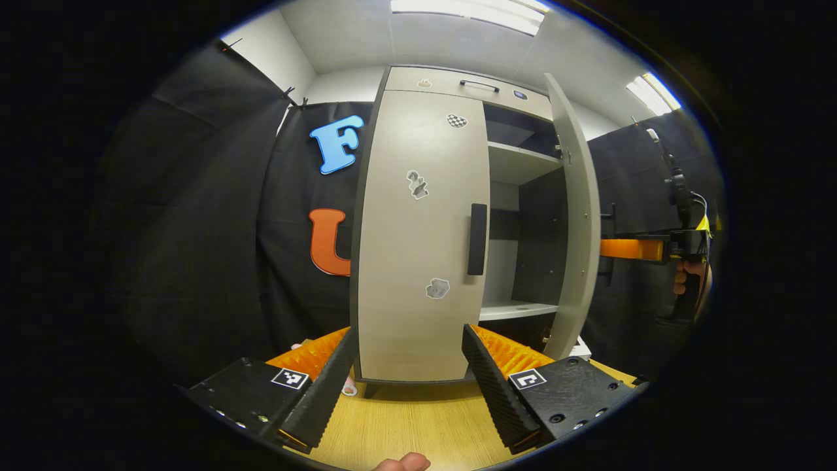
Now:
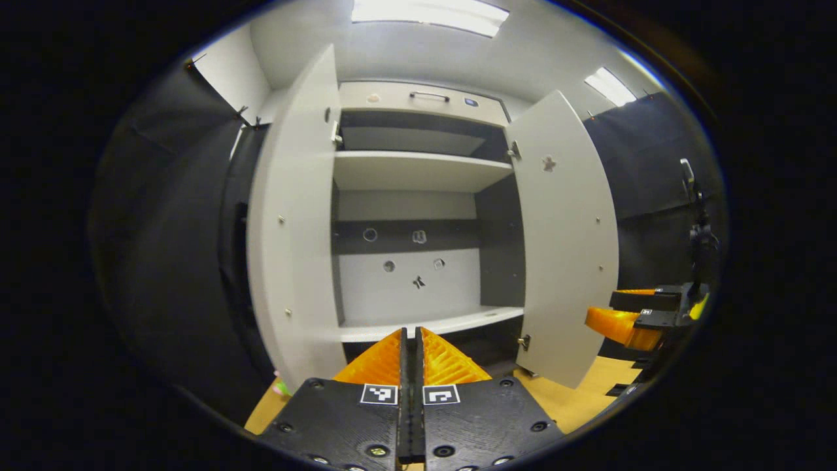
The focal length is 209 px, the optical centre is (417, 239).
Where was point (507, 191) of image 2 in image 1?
[554, 185]
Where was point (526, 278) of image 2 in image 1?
[564, 275]
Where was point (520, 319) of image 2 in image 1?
[552, 316]
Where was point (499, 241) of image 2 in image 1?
[539, 235]
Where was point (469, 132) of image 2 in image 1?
[518, 123]
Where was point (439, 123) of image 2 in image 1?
[488, 112]
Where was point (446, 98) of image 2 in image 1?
[496, 89]
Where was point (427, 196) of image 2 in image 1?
hidden
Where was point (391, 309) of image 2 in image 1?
hidden
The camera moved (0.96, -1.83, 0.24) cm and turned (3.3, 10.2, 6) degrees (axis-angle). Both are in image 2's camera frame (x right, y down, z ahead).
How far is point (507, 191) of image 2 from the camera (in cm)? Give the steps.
Same point in image 1: (554, 185)
Lens distortion: too large to triangulate
Estimated depth ≈ 52.5 cm
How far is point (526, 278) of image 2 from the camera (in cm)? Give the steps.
Same point in image 1: (564, 275)
Lens distortion: too large to triangulate
Estimated depth ≈ 46.2 cm
